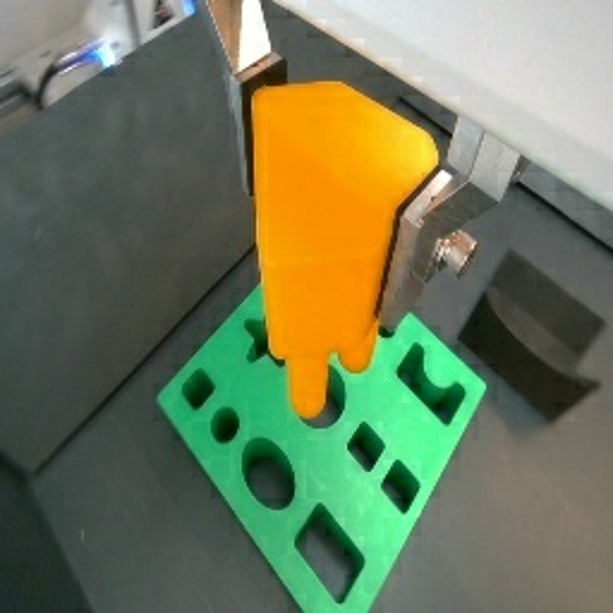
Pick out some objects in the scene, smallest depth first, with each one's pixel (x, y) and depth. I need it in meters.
green shape sorting board: [331, 506]; 0.320 m
black curved block: [530, 331]; 0.440 m

